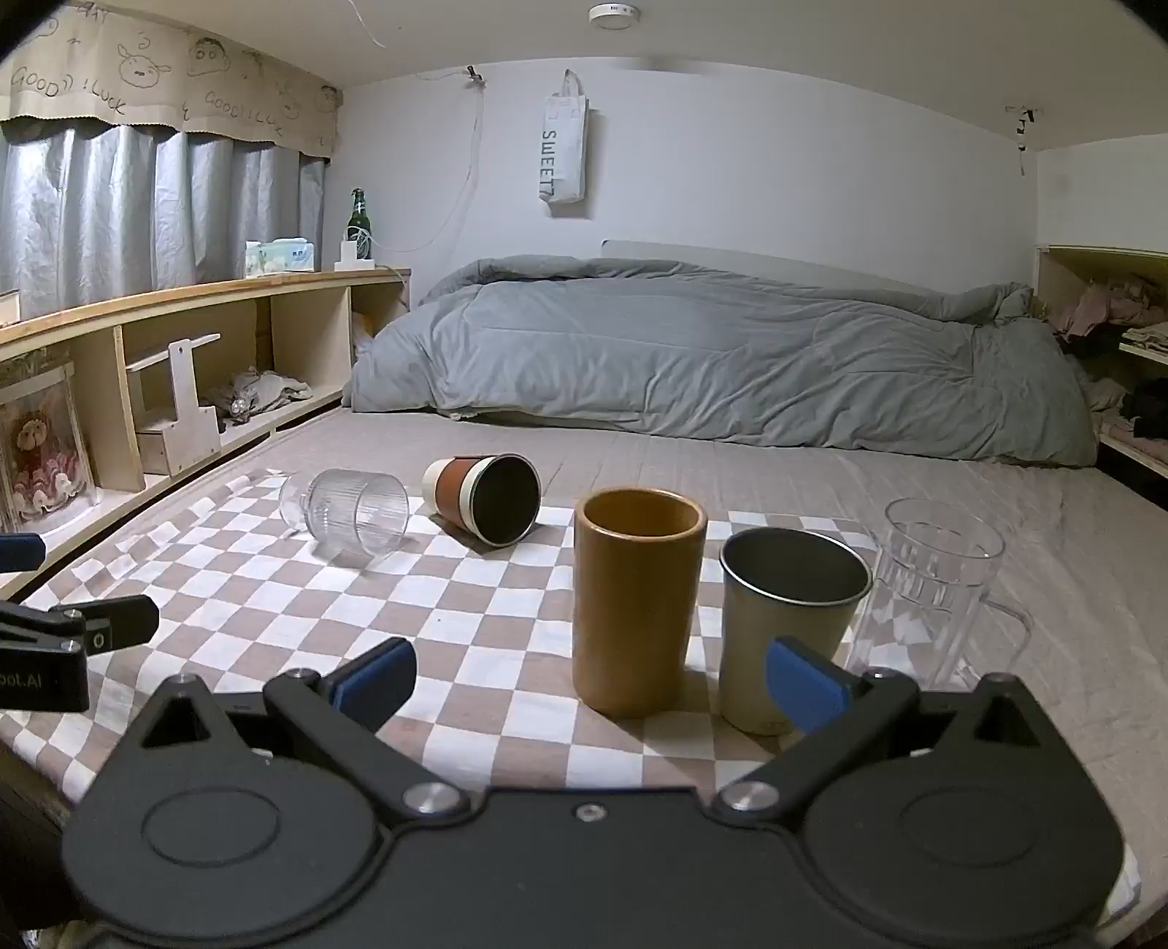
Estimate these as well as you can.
the grey duvet at (658,347) z-depth (centimeters)	112
the wooden cup at (639,542) long side (centimeters)	13
the wooden cup at (639,542) width, estimated (centimeters)	6
measured distance the checkered cloth at (249,601) to the wooden cup at (639,542) (centimeters)	33
the checkered cloth at (249,601) distance to camera (centimeters)	37
the wooden cup at (639,542) range from camera (centimeters)	26
